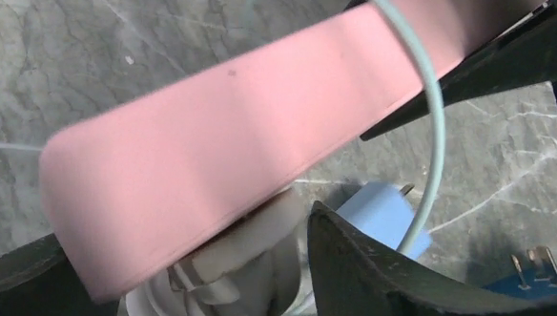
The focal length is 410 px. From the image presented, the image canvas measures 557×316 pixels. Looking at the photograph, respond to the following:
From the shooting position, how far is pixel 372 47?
0.326 feet

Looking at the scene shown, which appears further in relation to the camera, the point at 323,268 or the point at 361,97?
the point at 323,268

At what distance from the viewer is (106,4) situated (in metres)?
0.19

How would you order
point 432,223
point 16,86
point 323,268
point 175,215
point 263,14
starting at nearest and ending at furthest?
point 175,215 < point 323,268 < point 16,86 < point 263,14 < point 432,223

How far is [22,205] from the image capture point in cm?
17.6

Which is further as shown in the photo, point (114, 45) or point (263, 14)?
point (263, 14)

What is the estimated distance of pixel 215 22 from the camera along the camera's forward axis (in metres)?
0.21

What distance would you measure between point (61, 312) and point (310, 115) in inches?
2.68

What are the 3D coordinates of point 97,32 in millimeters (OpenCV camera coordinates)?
(-88, -61, 191)

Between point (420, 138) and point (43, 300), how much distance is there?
0.22 m

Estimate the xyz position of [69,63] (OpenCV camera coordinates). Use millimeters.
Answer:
(-99, -45, 186)

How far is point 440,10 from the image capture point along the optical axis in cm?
12.1

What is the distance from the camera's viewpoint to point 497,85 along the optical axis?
11.4 cm

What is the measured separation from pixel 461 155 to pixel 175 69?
17.3cm

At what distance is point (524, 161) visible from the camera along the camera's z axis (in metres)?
0.27

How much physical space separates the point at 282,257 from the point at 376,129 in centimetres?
7.8

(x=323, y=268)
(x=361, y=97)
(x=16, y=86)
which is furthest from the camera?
(x=16, y=86)

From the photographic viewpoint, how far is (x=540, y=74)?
105 millimetres

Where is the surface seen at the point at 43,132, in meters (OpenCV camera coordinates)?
(-0.109, -0.012, 0.181)

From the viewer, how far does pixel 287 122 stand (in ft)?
0.27

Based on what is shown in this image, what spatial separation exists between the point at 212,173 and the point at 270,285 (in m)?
0.03

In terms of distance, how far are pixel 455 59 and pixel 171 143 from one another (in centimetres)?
8.5

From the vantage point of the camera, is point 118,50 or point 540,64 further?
point 118,50
